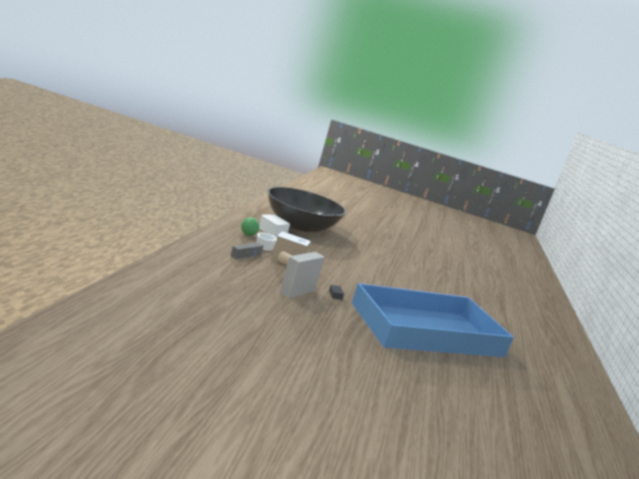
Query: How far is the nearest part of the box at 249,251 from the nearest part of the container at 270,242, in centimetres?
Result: 2.4
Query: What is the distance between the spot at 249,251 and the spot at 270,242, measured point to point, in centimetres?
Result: 7.2
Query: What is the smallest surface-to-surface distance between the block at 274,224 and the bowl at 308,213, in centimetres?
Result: 1.6
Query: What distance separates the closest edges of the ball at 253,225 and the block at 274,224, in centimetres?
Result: 3.9
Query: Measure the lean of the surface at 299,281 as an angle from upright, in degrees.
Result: 1
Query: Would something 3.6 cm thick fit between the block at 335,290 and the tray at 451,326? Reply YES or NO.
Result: NO
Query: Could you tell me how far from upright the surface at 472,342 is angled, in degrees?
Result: 0
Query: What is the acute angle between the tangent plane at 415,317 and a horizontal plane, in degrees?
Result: 0
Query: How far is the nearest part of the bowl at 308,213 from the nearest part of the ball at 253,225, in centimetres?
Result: 9.3
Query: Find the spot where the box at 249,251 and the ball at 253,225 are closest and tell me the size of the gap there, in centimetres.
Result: 7.1
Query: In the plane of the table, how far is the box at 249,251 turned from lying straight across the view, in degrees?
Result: 52
